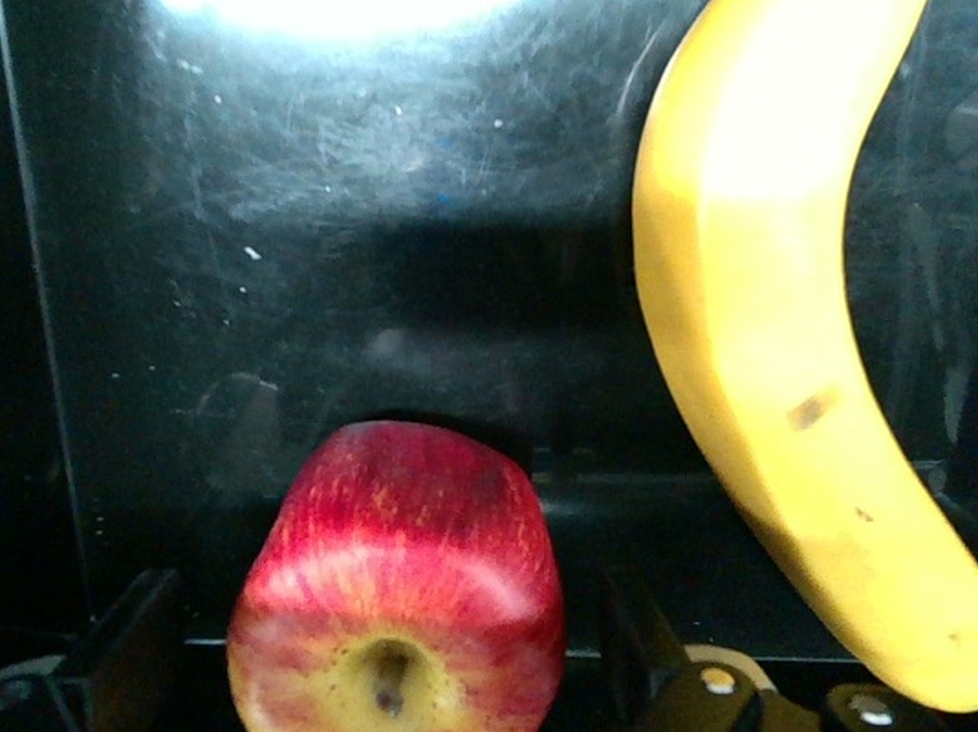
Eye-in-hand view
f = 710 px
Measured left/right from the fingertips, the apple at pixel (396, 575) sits 0.3 centimeters right.
